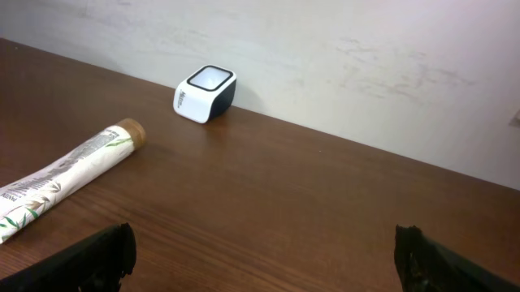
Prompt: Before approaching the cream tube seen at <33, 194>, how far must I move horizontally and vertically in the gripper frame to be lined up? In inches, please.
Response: Left by 9.2in, down by 3.4in

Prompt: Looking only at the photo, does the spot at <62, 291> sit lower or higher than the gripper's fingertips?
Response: Lower

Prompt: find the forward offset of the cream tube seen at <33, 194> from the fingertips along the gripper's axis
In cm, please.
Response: 15.1cm

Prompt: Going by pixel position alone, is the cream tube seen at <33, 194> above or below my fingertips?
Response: Above

